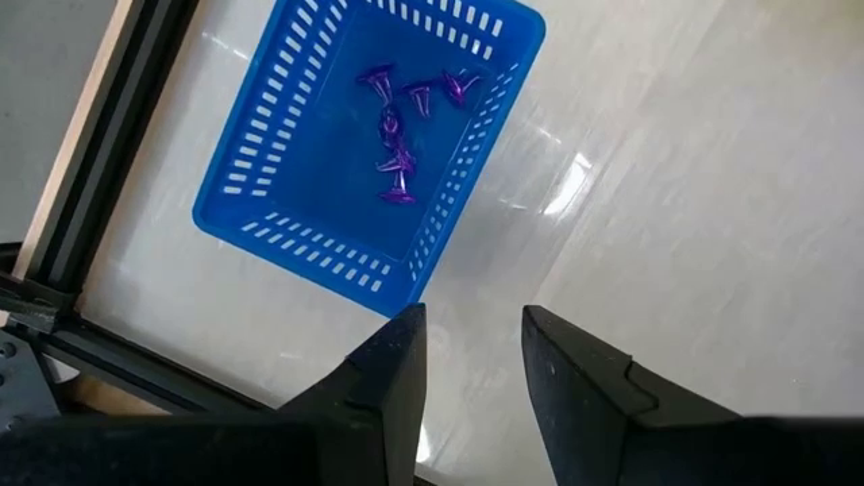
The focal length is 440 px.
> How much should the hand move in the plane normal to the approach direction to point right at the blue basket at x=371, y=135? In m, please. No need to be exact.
Move the gripper 0.05 meters to the left and 0.03 meters up.
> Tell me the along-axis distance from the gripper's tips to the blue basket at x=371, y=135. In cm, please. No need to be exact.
Approximately 16 centimeters.
